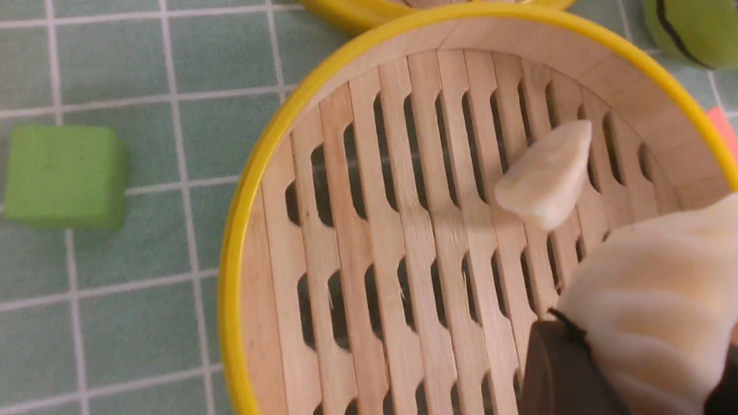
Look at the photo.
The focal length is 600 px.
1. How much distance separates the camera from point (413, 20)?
Looks like 24.1 cm.
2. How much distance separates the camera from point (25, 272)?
Looks like 25.0 cm.
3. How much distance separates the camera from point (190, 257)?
Looks like 26.5 cm.
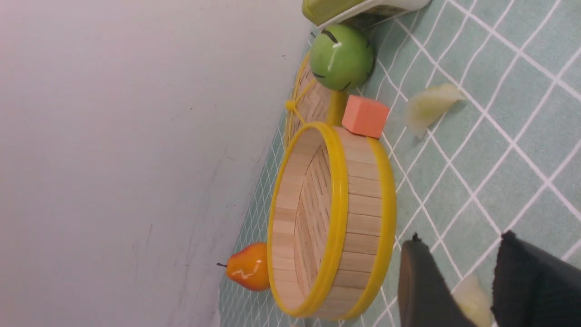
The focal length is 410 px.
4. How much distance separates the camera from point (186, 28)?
Looks like 68.9 cm.
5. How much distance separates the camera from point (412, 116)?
Looks like 36.7 cm.
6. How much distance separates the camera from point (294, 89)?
Looks like 67.1 cm.
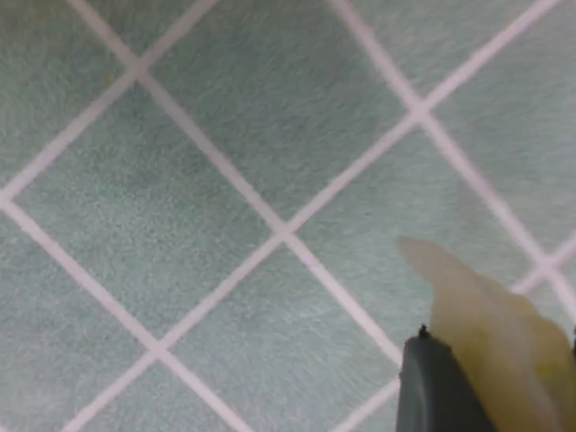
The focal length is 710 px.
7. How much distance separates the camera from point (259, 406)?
Looks like 17.5 cm.
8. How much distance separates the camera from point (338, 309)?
Looks like 17.2 cm.
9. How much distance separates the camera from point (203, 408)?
Looks like 17.2 cm.
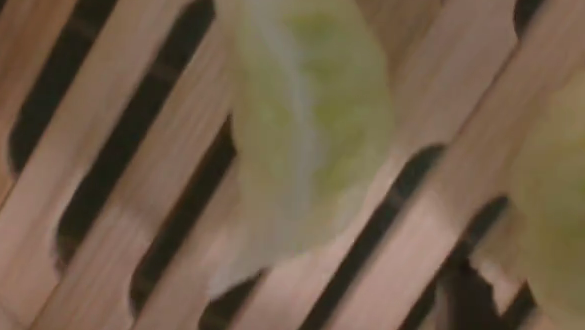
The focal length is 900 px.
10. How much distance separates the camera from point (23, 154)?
Looks like 14.3 cm.
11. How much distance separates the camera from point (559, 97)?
Looks like 13.6 cm.
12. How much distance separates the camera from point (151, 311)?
Looks like 14.9 cm.
